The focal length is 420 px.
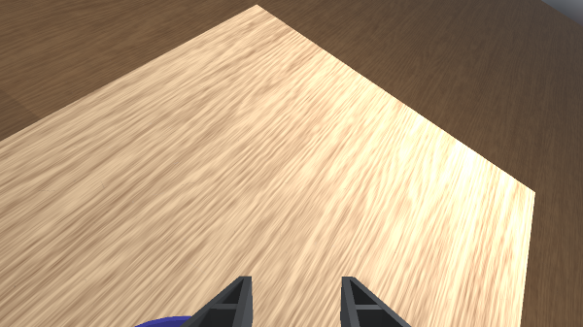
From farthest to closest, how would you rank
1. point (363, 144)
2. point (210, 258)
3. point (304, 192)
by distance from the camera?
point (363, 144), point (304, 192), point (210, 258)

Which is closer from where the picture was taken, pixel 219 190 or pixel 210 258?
pixel 210 258

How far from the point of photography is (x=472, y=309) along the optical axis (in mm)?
446

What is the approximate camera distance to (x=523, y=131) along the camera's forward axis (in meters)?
2.175

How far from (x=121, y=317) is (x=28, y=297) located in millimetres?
66

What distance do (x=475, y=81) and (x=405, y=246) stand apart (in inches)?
84.57

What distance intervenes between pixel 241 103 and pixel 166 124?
0.101m

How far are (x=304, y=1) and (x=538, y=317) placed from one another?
1751 mm

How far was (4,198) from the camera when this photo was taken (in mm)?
346

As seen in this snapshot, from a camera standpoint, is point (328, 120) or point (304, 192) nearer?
point (304, 192)

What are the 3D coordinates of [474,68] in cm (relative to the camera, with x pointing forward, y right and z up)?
(243.7, 105.9, 55.0)

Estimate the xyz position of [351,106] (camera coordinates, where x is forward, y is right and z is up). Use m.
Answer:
(0.596, 0.084, 0.081)

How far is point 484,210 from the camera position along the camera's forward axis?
1.828 ft

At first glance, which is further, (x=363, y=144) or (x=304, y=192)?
(x=363, y=144)

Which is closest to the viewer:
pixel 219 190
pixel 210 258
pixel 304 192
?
pixel 210 258

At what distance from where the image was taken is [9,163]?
14.43 inches

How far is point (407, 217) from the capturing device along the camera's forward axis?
497mm

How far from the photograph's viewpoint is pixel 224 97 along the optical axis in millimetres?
514

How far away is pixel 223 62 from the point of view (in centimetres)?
55.5

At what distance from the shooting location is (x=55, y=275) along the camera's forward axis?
0.324m

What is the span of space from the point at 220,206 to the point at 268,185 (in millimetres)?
62

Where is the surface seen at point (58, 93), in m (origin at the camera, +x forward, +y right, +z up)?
(1.284, -0.700, 0.210)

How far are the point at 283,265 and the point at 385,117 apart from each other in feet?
0.985
